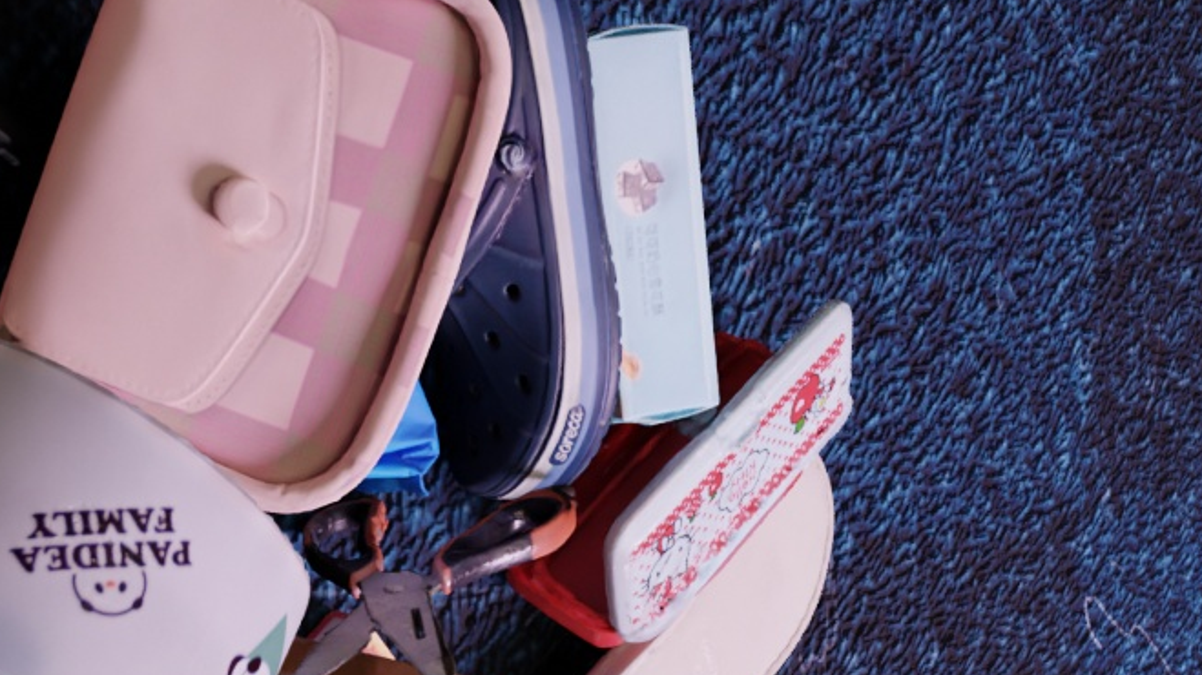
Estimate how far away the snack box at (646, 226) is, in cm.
77.5
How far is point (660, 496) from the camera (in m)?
0.781
